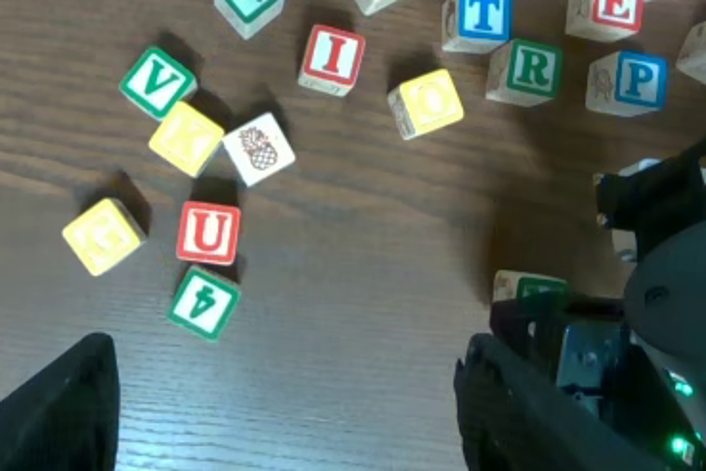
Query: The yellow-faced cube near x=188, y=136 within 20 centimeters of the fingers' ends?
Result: Nope
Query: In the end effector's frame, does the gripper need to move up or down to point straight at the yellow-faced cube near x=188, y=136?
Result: Down
